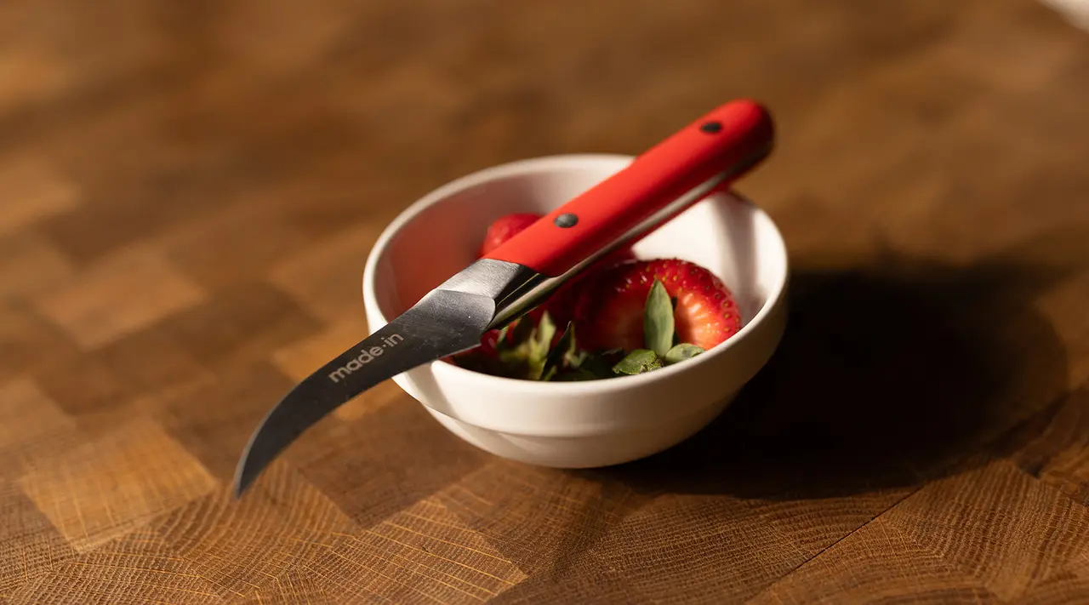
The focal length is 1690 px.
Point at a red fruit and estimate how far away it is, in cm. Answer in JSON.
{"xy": [630, 299], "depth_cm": 43.3}
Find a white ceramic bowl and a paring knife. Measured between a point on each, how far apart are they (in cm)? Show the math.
White ceramic bowl: at (578, 403), depth ≈ 39.3 cm
Paring knife: at (527, 270), depth ≈ 41.3 cm
Gap across the image ≈ 3.4 cm
Depth gap = 41.3 - 39.3 = 2.0 cm
Straight-line distance = sqrt(gap across the image^2 + depth gap^2) = sqrt(3.4^2 + 2.0^2) = 3.9 cm
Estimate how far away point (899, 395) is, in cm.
45.8
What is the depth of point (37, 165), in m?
0.609
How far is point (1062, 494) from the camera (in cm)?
42.2
